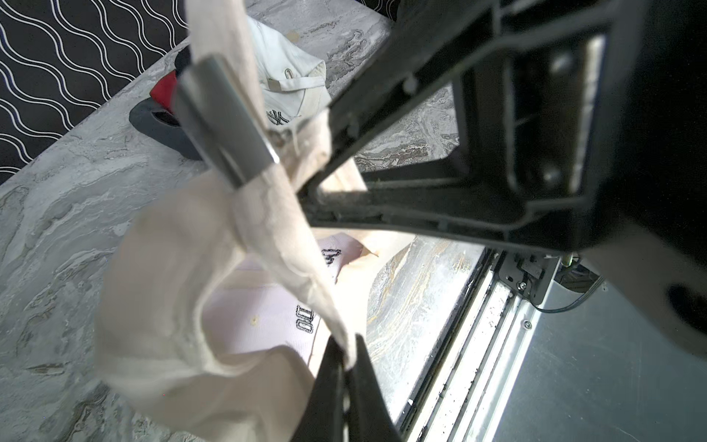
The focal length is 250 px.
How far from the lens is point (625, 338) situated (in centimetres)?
35.0

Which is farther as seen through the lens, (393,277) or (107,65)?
(107,65)

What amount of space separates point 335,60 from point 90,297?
0.550 m

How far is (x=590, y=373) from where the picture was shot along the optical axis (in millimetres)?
336

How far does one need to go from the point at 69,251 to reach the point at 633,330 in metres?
0.836

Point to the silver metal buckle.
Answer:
(225,123)

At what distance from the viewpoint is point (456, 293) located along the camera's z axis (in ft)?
1.209

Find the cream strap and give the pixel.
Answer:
[283, 237]

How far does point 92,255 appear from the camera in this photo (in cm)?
37.2

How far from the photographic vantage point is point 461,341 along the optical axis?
0.348 metres

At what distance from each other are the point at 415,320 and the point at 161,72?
24.73 inches

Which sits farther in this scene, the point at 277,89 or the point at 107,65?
the point at 107,65

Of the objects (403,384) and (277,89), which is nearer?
(403,384)

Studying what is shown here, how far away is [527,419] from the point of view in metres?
0.319

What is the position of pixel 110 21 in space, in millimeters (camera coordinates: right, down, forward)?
(-413, -306, 428)

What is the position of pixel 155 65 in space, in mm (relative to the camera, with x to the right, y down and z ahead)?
(-384, -269, 493)

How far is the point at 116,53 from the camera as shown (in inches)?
17.96

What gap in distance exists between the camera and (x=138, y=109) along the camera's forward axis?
0.366 meters

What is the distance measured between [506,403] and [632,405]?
0.166 m
